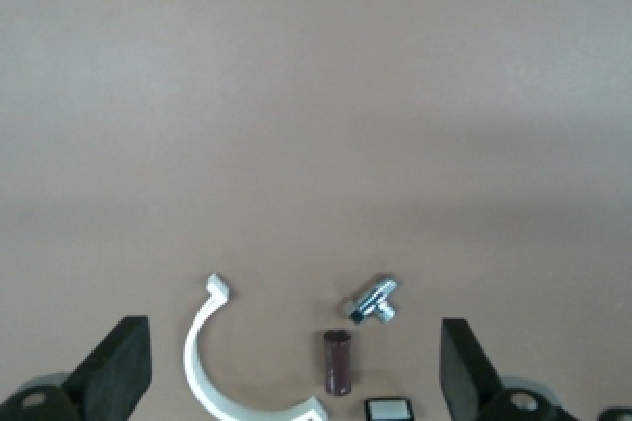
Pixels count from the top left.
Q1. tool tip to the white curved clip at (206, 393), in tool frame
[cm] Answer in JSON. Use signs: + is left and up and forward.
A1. {"left_cm": 11.6, "up_cm": -21.4, "forward_cm": 33.6}

